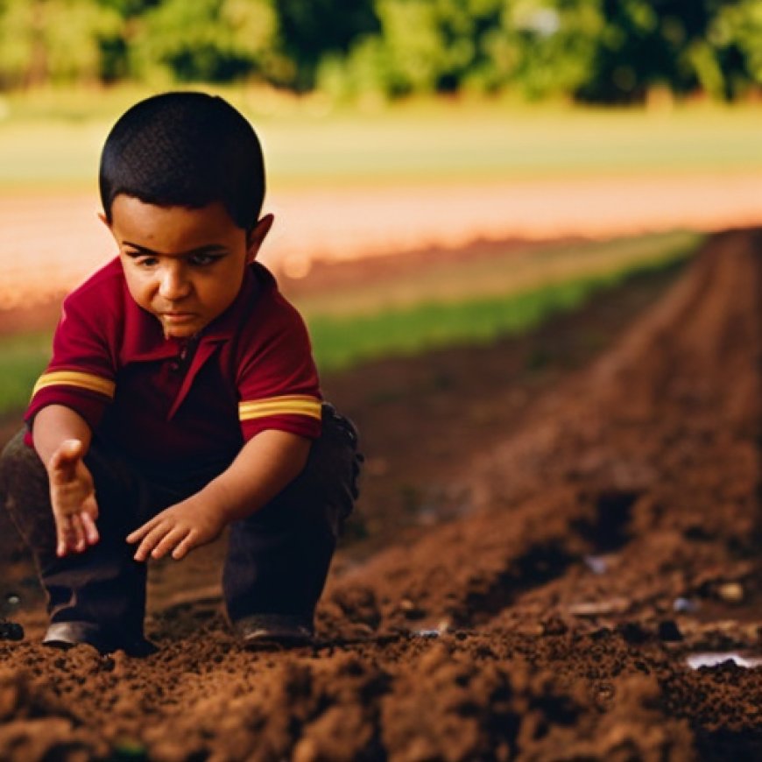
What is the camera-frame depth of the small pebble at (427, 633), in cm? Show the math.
Edges: (411, 635), (445, 631)
Actual span across the line of sight: about 6.8 cm
Apparent span = sqrt((445 - 411)^2 + (635 - 631)^2) = 34 px
Focal length: about 2520 px
Distance = focal length * actual span / apparent span = 2520 * 6.8 / 34 = 504.0 cm
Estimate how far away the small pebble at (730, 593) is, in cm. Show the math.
Edges: (717, 591), (743, 591)
Actual span across the line of sight: about 7.7 cm
Apparent span = 743 - 717 = 26 px
Distance = focal length * actual span / apparent span = 2520 * 7.7 / 26 = 746.3 cm
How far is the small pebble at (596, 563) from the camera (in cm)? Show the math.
Edges: (585, 563), (608, 563)
Actual span across the line of sight: about 7.2 cm
Apparent span = 608 - 585 = 23 px
Distance = focal length * actual span / apparent span = 2520 * 7.2 / 23 = 788.9 cm
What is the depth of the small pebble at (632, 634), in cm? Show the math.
Edges: (618, 633), (649, 633)
Actual span across the line of sight: about 7.4 cm
Apparent span = 649 - 618 = 31 px
Distance = focal length * actual span / apparent span = 2520 * 7.4 / 31 = 601.5 cm
